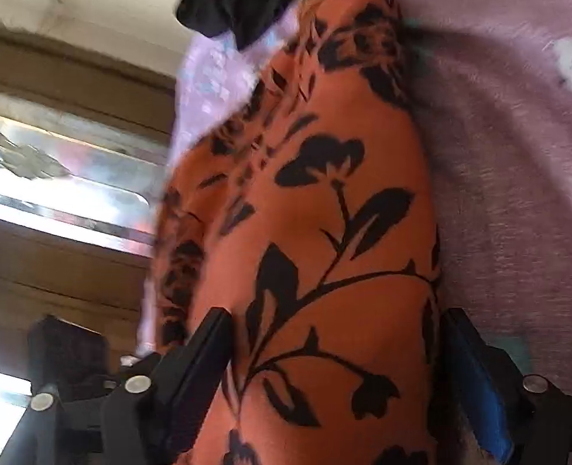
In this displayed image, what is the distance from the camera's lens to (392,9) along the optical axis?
15.0 centimetres

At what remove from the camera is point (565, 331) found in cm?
7.4

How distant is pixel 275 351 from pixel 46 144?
1.054m

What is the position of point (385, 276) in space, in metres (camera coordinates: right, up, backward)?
(0.026, -0.012, -0.093)

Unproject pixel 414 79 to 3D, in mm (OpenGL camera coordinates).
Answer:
(55, 67, -140)

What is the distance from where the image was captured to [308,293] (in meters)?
0.094

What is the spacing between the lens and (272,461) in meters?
0.079

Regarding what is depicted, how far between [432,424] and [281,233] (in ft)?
0.245

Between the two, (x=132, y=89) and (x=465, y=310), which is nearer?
(x=465, y=310)

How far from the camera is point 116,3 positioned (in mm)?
832

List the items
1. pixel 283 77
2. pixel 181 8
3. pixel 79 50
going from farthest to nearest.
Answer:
pixel 79 50 > pixel 181 8 > pixel 283 77

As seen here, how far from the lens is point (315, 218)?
0.103 metres

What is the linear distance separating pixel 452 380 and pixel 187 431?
7.1 centimetres

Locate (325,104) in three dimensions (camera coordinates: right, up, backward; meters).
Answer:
(0.014, 0.047, -0.126)

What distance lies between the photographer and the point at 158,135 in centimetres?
103.2

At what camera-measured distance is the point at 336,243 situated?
99 mm

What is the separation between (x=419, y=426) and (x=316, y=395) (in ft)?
0.098

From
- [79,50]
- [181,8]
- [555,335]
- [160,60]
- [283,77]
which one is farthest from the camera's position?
[160,60]

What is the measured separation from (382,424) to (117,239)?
39.03 inches

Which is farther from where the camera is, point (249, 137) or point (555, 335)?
point (249, 137)

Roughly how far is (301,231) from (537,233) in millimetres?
68

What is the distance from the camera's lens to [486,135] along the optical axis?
10.3 centimetres

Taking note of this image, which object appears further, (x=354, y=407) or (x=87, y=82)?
(x=87, y=82)
